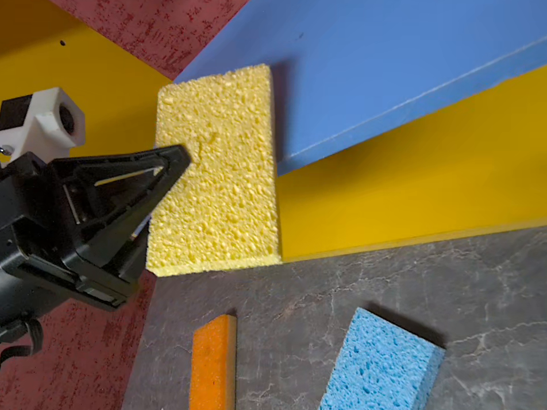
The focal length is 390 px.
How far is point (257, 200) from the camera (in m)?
0.21
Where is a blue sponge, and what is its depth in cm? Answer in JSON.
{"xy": [385, 370], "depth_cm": 28.6}
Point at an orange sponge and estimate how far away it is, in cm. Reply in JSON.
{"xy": [216, 339], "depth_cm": 46.5}
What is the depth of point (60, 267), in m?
0.21
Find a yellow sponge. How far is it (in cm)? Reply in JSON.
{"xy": [216, 219], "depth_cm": 21.7}
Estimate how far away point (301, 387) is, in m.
0.36
